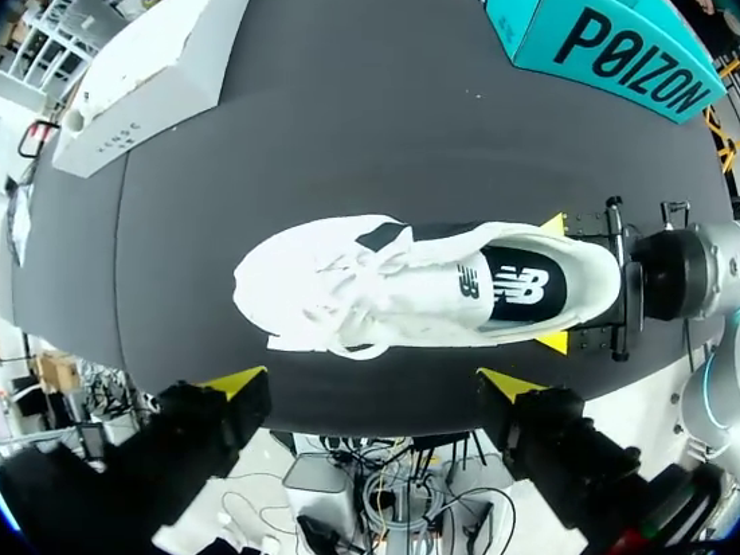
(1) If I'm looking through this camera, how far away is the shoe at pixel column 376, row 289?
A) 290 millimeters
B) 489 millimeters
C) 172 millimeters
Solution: C)
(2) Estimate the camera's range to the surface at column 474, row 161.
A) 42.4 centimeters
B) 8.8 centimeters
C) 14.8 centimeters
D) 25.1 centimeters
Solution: D)
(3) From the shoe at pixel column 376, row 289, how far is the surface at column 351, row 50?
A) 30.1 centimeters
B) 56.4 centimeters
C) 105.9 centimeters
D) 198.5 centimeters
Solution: A)
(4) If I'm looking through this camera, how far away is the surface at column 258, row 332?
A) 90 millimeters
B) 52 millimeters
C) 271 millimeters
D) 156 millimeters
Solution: C)
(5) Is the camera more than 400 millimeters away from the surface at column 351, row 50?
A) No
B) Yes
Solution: A)
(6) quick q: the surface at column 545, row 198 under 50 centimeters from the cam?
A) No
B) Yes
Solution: B)
